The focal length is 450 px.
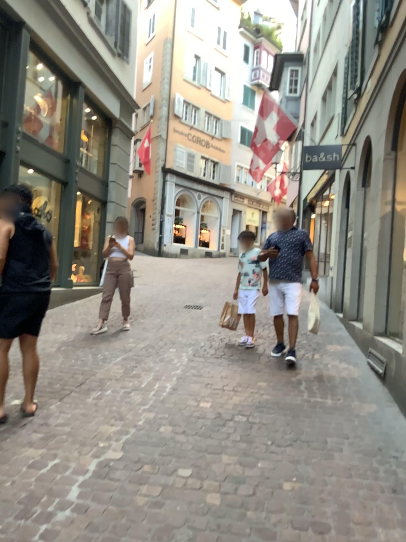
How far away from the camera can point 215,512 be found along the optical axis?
212 cm

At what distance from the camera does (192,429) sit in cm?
302

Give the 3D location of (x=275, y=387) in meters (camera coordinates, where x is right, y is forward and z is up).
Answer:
(0.63, 3.90, -1.06)

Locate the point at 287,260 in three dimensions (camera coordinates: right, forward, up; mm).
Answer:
(934, 4898, 51)

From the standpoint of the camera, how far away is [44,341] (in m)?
4.97

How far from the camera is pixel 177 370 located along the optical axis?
13.9ft

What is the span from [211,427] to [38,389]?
4.94 feet

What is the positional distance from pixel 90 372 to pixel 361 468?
2.43 meters

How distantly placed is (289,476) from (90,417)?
1.44 metres

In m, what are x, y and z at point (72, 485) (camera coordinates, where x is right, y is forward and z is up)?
(-0.67, 2.31, -1.13)

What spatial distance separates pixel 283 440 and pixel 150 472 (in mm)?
929

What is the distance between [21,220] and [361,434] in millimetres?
2769

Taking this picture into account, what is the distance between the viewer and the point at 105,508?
2127 mm

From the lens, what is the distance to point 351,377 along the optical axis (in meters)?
4.24

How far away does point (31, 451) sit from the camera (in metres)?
2.64

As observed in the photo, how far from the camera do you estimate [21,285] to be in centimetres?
308

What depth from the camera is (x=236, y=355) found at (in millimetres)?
4828
